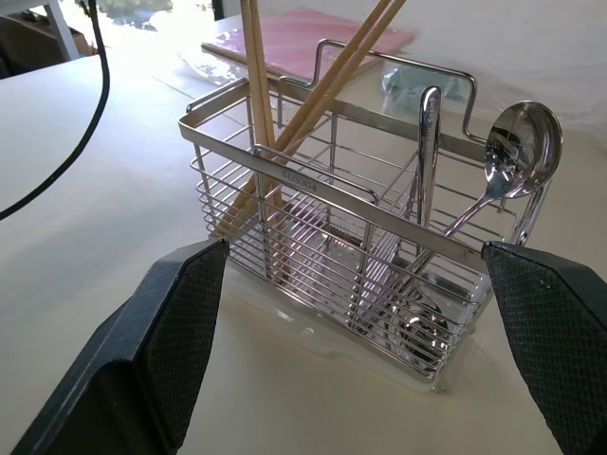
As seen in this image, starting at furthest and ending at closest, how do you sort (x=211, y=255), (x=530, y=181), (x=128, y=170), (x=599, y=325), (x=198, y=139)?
(x=128, y=170) > (x=198, y=139) > (x=530, y=181) > (x=211, y=255) > (x=599, y=325)

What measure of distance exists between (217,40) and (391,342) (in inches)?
28.11

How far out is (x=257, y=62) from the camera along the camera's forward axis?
27.0 centimetres

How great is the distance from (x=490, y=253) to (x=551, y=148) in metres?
0.105

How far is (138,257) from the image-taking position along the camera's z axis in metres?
0.347

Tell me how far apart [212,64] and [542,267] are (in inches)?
27.80

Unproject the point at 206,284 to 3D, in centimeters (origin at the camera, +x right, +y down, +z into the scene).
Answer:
(-2.1, 1.3, 8.5)

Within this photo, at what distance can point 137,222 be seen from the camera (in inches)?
15.02

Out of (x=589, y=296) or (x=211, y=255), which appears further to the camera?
(x=211, y=255)

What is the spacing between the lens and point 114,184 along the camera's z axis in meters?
0.427

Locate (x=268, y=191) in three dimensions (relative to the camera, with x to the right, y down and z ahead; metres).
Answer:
(-0.022, -0.026, 0.281)

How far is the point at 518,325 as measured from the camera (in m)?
0.083

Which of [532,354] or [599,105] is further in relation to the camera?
[599,105]

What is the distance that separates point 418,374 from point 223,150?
20.5 cm

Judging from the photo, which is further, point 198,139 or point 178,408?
point 198,139

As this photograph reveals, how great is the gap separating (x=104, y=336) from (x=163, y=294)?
1.2 centimetres

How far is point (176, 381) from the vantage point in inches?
2.62

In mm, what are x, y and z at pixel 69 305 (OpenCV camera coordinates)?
(-190, 66, 308)

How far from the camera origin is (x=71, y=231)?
0.371 m

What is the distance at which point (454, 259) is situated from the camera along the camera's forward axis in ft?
0.569

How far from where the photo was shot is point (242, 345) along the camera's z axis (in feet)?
0.924

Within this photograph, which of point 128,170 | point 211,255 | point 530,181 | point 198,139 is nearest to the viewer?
point 211,255

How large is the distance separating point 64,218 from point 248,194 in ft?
0.758
